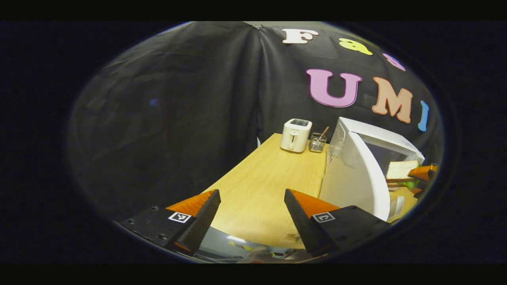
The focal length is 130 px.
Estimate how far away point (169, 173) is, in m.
0.43
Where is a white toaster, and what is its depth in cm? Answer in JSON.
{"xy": [296, 127], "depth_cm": 53.5}
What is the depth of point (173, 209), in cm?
8.0
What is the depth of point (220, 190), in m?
0.38
